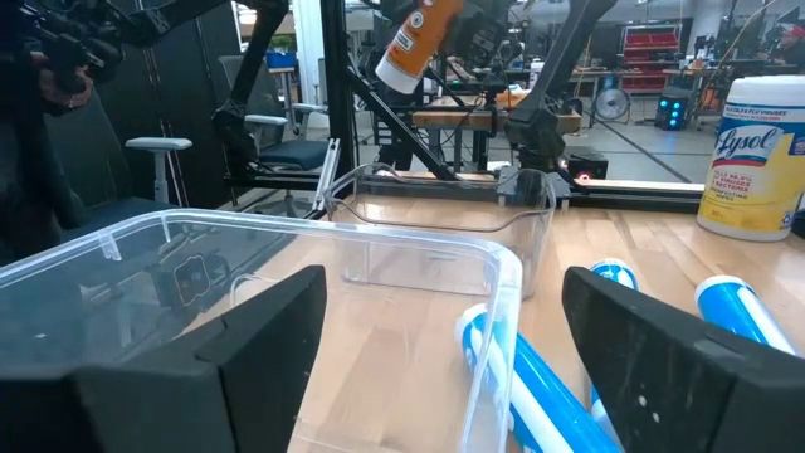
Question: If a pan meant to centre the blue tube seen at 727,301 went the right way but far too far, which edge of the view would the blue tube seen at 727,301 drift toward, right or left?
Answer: left

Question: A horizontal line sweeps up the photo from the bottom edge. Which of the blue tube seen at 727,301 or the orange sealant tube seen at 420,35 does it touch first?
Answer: the blue tube

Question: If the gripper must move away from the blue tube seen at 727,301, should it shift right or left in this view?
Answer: left

